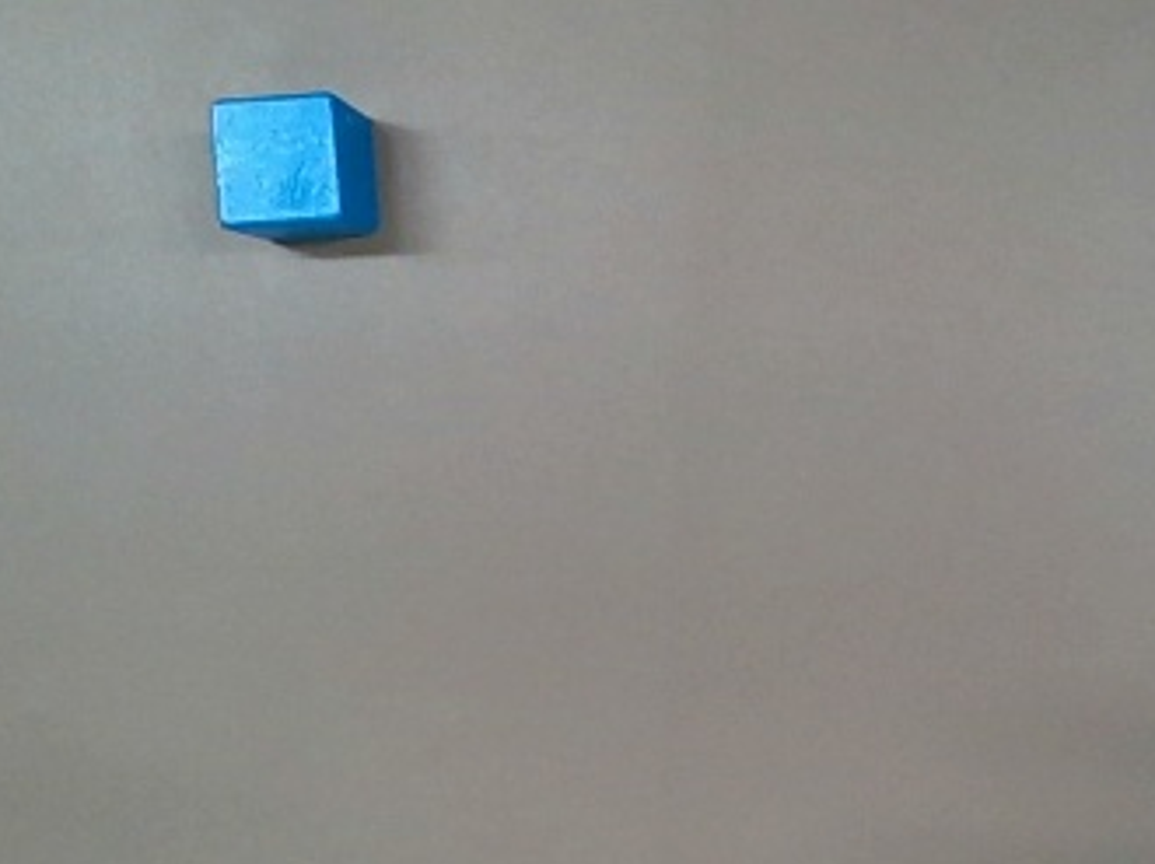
Question: What's the minimum gripper opening that fits around the blue block at (292, 152)? Measure in mm. Reply in plain English.
Answer: Looks like 59 mm.

